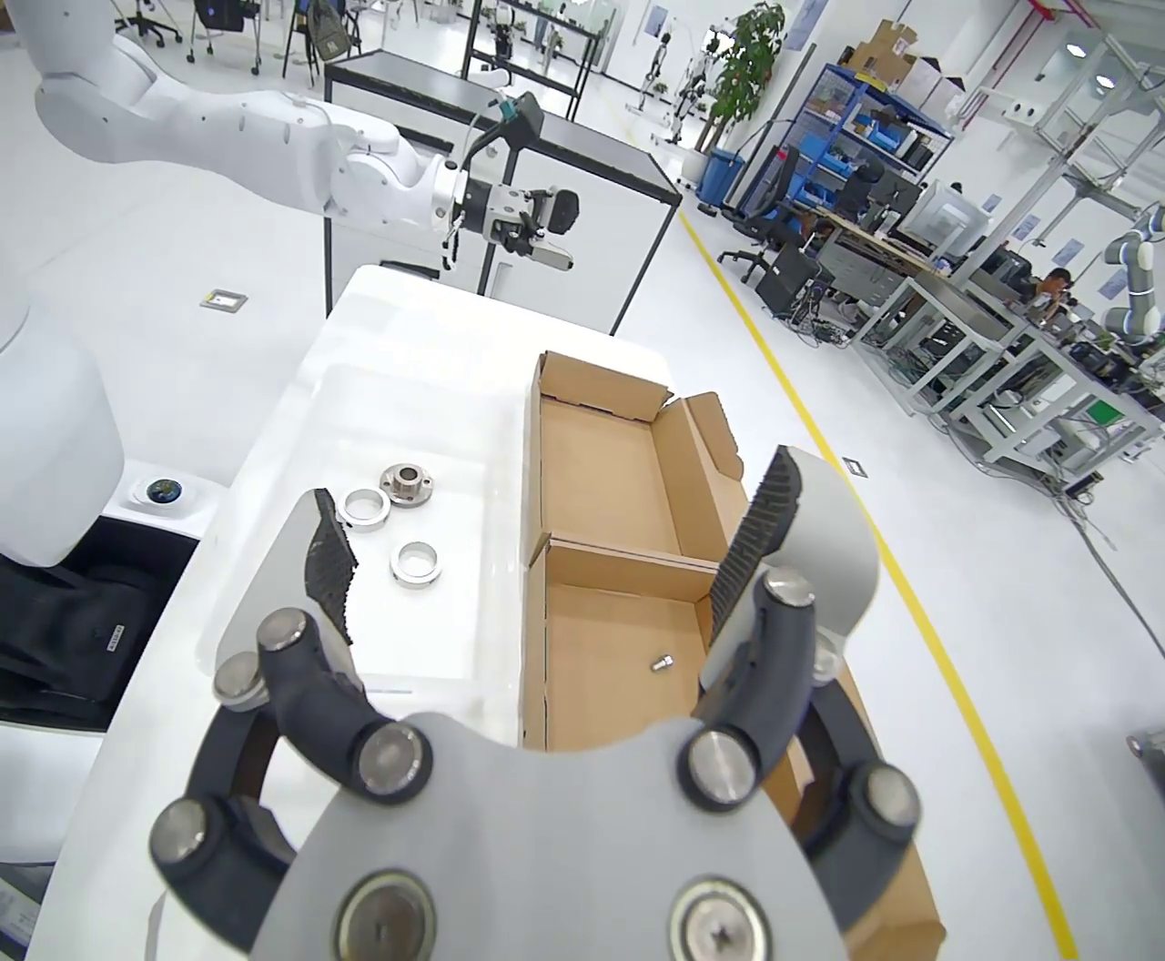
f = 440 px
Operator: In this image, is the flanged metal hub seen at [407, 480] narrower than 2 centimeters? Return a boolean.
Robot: False
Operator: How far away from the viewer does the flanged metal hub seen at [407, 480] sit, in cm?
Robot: Maybe 45.7 centimeters.
